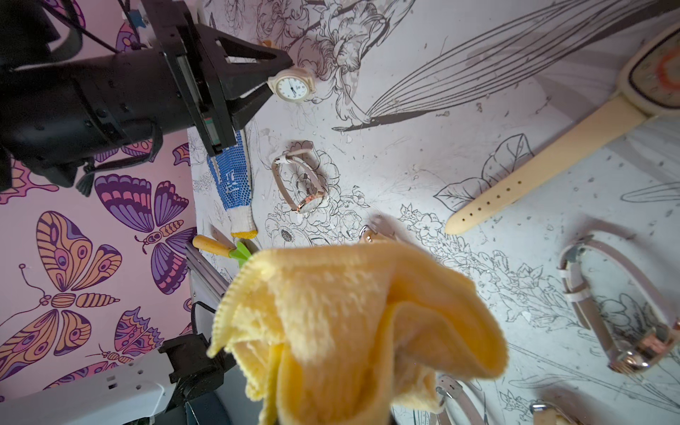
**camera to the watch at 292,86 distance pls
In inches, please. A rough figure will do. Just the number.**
8

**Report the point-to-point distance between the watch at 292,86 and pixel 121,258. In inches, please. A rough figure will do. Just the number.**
23

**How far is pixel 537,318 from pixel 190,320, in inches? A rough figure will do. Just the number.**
33

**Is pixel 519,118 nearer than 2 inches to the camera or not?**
no

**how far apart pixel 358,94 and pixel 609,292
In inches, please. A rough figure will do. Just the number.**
8

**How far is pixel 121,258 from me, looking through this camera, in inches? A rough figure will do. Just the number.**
21

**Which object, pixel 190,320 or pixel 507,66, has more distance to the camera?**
pixel 190,320

